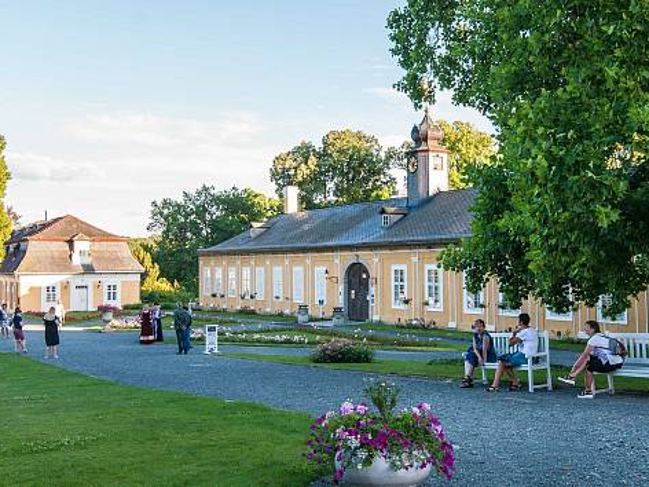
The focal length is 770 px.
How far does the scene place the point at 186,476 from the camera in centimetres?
741

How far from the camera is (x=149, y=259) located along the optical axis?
68.6m

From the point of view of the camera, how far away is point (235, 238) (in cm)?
5423

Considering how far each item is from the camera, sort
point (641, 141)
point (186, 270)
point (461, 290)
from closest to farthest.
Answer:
point (641, 141), point (461, 290), point (186, 270)

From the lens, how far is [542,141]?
1140 cm

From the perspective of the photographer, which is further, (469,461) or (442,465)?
(469,461)

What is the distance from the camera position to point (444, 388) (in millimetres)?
13969

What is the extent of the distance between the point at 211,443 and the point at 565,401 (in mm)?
6131

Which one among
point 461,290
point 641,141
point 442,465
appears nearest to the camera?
point 442,465

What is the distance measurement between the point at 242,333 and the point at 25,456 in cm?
2307

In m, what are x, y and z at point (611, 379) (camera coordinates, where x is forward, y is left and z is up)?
(12.83, -4.77, -2.25)

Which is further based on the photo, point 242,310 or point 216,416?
point 242,310

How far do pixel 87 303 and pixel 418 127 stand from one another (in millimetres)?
29253

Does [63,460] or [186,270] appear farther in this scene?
[186,270]

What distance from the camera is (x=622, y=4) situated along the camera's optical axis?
11477 millimetres

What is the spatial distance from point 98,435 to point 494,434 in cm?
491

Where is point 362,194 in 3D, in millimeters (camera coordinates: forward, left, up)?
(65762, -3225, 4163)

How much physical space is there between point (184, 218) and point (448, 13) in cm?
4737

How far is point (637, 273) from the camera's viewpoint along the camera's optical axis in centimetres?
1348

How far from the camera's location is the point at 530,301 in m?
29.0

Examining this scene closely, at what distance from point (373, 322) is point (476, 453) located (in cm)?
2937

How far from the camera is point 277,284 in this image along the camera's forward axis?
156 feet

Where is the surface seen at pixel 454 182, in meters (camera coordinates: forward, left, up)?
(54.81, -9.23, 4.35)
